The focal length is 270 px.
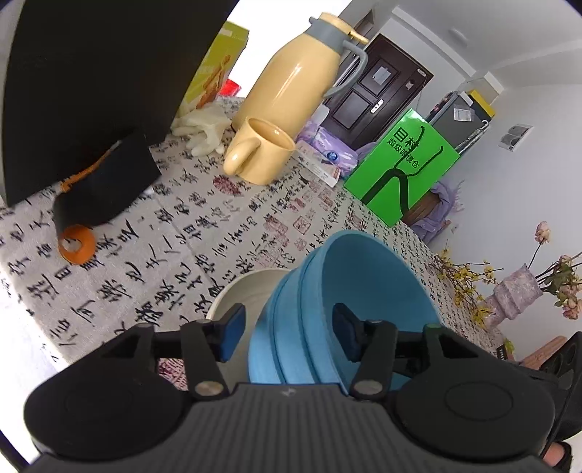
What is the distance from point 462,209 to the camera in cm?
203.1

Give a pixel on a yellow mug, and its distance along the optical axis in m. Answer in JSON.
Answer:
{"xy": [260, 151], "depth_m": 0.388}

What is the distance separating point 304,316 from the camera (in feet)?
0.402

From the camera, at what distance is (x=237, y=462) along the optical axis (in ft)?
0.120

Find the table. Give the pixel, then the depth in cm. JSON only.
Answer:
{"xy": [182, 237], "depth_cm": 27.3}

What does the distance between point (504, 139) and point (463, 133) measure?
72.2 centimetres

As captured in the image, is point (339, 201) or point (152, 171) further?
point (339, 201)

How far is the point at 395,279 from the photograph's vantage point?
207 mm

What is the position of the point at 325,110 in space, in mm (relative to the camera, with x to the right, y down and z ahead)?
(95, -356, 668)

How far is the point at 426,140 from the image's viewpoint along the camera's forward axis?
0.572 m

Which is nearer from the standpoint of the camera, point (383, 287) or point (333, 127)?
point (383, 287)

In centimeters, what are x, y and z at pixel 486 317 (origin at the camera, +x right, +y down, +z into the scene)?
(64.2, 24.6, 69.7)

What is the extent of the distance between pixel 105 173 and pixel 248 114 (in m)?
0.340

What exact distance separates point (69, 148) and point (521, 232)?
189.0cm

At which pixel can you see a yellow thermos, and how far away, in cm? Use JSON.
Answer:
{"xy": [291, 73], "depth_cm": 43.8}

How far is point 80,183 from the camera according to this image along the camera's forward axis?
22.0 centimetres

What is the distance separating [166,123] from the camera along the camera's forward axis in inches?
12.79

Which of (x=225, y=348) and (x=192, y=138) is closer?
(x=225, y=348)

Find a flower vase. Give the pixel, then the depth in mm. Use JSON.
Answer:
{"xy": [513, 295], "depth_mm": 629}

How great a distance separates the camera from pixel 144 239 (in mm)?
241

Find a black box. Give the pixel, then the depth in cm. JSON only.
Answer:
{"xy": [91, 73], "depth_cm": 15.5}

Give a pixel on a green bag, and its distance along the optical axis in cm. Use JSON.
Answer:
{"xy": [404, 167], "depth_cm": 62.2}

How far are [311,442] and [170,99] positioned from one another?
369mm
